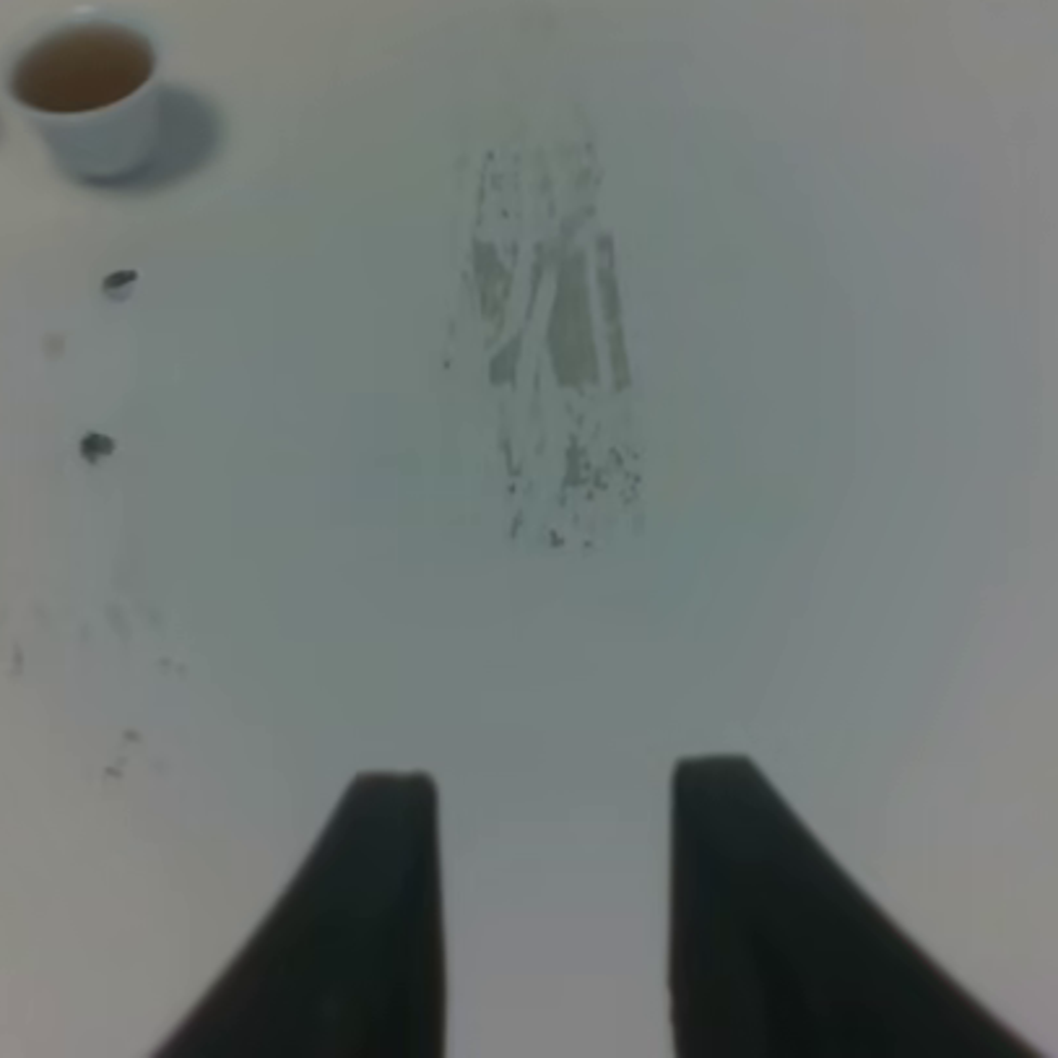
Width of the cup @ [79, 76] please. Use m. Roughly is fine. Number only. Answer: 0.05
